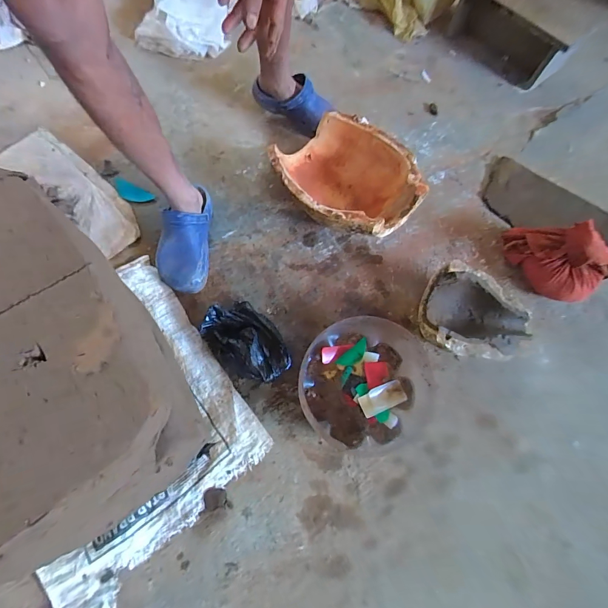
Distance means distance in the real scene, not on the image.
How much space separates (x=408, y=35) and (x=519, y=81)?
1.310ft

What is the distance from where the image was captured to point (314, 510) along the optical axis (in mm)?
626

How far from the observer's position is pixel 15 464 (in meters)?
0.313

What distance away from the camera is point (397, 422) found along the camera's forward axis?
0.668 meters

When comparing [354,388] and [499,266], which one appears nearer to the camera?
[354,388]

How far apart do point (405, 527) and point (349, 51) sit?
4.499ft

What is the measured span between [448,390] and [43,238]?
0.738 metres

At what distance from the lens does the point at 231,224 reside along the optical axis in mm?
851

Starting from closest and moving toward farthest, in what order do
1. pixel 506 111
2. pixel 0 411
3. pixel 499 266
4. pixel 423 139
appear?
pixel 0 411 → pixel 499 266 → pixel 423 139 → pixel 506 111

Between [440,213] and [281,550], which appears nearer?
[281,550]

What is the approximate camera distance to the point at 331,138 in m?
0.866

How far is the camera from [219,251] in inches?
32.32

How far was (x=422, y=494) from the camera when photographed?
651mm

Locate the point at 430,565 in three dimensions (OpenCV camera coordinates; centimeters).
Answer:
(22.8, 47.2, 61.1)

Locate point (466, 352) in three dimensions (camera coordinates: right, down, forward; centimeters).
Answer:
(32.1, 9.7, 67.0)

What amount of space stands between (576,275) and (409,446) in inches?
20.53

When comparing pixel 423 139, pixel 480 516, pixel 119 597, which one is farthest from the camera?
pixel 423 139

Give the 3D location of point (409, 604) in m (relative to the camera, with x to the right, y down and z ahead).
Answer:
(0.182, 0.516, 0.582)

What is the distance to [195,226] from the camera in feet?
2.454

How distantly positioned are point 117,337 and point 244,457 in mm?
389

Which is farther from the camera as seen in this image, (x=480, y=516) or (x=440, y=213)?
(x=440, y=213)

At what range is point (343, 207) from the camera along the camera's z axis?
862 millimetres

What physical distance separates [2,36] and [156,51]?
1.476ft
